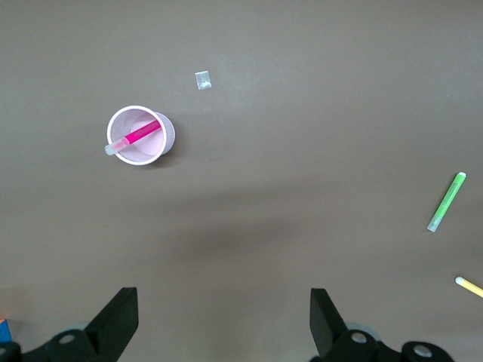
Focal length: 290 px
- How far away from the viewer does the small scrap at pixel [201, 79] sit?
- approx. 521 millimetres
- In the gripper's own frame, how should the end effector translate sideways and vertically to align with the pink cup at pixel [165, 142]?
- left by 115 millimetres, up by 103 millimetres
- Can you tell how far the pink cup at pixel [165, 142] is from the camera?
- approx. 467 millimetres
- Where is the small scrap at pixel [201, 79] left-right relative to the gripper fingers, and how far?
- left by 65 millimetres
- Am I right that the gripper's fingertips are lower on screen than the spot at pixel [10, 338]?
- no
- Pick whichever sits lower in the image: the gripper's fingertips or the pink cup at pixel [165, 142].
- the gripper's fingertips
